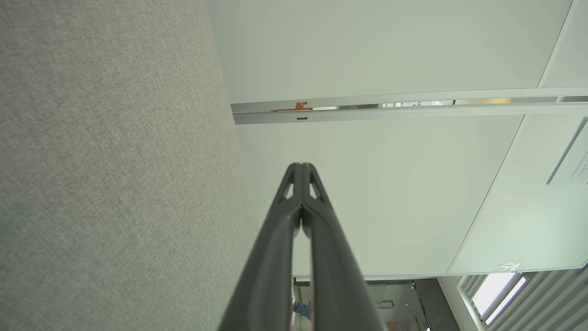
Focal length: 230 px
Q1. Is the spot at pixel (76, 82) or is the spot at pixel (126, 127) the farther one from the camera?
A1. the spot at pixel (126, 127)

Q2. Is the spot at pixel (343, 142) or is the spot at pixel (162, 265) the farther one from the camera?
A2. the spot at pixel (343, 142)

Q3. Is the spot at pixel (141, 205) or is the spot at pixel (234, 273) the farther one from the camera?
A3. the spot at pixel (234, 273)

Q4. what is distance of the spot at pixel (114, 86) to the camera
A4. 170 mm

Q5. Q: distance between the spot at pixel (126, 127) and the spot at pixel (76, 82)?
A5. 47 mm

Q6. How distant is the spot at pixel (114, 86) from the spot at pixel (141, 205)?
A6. 100 mm

